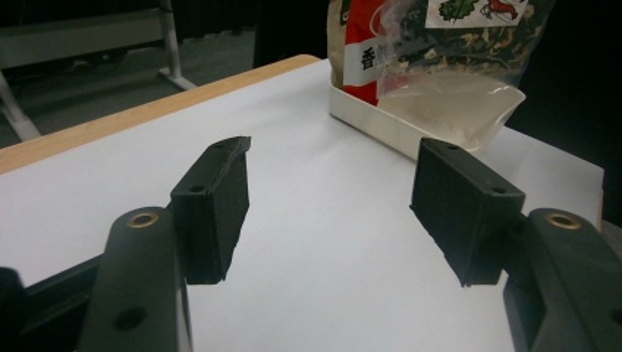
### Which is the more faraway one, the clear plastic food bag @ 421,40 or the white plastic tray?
The white plastic tray.

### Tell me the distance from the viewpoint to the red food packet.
39.3 centimeters.

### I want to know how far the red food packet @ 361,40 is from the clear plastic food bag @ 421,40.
7.1 centimeters.

